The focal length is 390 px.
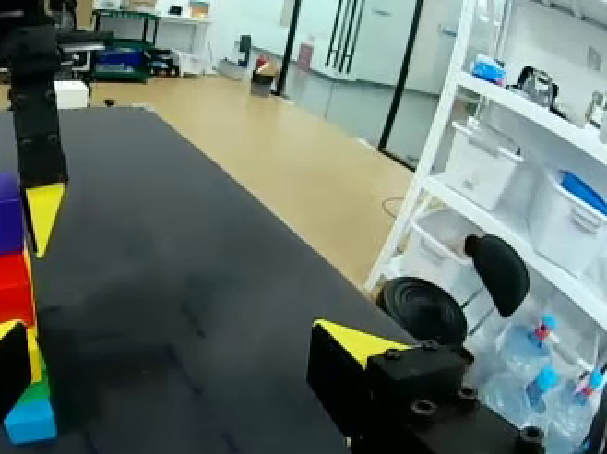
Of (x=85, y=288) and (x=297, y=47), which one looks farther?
(x=297, y=47)

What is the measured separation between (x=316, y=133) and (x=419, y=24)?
134.7 centimetres

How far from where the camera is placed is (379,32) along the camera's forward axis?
124.86 inches

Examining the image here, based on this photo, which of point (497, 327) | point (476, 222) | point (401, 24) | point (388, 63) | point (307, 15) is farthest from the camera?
point (307, 15)

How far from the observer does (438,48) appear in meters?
2.845

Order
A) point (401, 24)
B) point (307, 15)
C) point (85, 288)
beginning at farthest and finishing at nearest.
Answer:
point (307, 15)
point (401, 24)
point (85, 288)

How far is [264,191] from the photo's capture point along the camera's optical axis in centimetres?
223.8

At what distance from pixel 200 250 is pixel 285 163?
230.3cm

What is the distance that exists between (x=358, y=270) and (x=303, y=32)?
2.864 metres

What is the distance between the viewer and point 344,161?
9.890ft

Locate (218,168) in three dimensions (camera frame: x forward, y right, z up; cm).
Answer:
(55.9, -12.4, 8.6)

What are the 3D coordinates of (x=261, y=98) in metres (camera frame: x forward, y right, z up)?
(3.942, -0.410, 1.342)

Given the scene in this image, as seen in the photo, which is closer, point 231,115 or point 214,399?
point 214,399

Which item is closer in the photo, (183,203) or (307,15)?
(183,203)

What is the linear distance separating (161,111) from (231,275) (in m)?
2.916

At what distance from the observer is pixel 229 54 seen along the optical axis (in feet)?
14.382

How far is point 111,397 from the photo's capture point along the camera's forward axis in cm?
22.0

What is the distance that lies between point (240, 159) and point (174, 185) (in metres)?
2.068

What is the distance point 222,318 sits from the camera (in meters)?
0.320

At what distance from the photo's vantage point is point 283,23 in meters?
3.795

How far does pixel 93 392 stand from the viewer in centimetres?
21.7

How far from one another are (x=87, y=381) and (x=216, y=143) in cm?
254.1

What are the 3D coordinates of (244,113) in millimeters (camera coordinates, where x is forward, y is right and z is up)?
(3351, -503, 1009)
